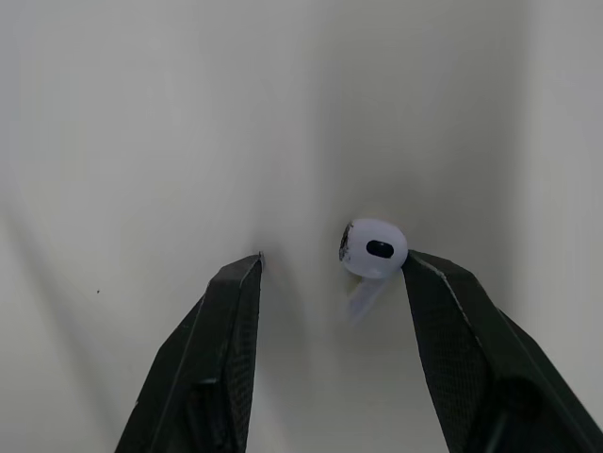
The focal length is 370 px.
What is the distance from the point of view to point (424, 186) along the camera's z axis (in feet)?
0.308

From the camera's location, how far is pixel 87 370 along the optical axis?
0.114 m

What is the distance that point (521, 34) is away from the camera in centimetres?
8.3

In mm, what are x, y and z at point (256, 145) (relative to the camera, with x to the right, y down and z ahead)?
(-11, -20, 92)

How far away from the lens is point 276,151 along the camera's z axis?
0.302 feet

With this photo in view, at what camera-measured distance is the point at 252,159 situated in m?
0.093

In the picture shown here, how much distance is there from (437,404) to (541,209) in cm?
5.7

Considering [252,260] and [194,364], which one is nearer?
[194,364]

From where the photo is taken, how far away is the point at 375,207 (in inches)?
3.77

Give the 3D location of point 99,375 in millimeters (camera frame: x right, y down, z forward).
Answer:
(-63, 46, 114)

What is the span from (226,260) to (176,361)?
0.041 m

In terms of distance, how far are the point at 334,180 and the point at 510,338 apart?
0.170 ft

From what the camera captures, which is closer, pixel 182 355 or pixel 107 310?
pixel 182 355

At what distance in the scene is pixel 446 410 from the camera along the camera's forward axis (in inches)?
2.91

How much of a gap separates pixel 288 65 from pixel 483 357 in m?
0.072

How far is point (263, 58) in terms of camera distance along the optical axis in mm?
85

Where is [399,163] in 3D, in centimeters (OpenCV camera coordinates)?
(2.4, -1.6, 9.2)

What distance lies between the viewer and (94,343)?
0.110 m

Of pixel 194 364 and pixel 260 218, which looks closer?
pixel 194 364

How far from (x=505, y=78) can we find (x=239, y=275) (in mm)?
77
